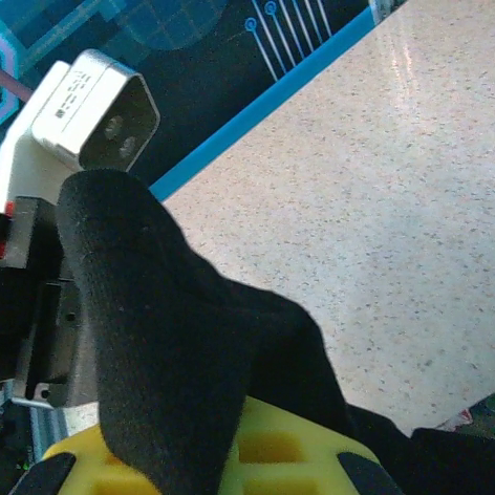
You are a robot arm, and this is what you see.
### For the t-shirt at (x=165, y=346), what's the left/right correction for the gripper?
0.3 inches left

### I'm the arm. In my wrist camera, how far is the t-shirt at (x=165, y=346) above or below where I'm pointing?
1.2 inches up

